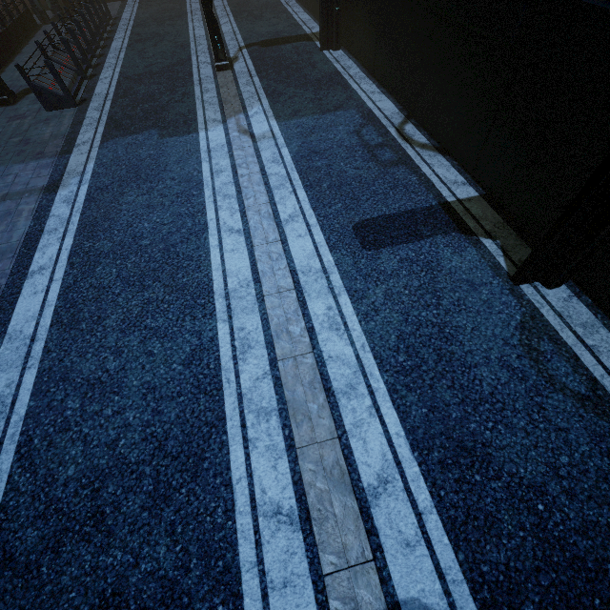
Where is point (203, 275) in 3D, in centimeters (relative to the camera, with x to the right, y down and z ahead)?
(-188, -54, 564)

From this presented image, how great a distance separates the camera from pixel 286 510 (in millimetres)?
3541

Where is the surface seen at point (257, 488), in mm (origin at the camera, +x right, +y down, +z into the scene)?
(-567, 2205, 3666)

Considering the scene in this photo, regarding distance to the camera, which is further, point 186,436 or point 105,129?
point 105,129

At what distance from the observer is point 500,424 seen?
12.9 feet

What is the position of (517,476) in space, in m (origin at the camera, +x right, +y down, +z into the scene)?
(2.50, 2.01, 3.59)

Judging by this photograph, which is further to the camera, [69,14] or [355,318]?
[69,14]

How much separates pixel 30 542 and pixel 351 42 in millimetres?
15397

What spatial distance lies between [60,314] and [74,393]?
167cm

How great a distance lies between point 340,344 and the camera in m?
4.69

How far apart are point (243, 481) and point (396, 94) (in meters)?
10.6

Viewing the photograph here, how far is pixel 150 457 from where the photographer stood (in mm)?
3932

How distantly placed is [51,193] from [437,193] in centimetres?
909

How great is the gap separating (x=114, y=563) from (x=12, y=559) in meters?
1.18

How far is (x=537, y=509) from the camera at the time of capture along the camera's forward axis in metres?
3.40

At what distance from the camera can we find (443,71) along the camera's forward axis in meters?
6.93

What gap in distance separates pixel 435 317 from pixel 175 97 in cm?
1096

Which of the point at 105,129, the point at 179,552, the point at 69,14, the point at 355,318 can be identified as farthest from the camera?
the point at 69,14

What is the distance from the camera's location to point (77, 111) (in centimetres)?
998

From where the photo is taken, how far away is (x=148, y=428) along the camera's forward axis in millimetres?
4137

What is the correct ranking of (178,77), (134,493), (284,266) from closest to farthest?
(134,493)
(284,266)
(178,77)

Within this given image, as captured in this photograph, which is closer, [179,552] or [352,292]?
[179,552]

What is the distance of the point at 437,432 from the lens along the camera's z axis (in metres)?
3.91
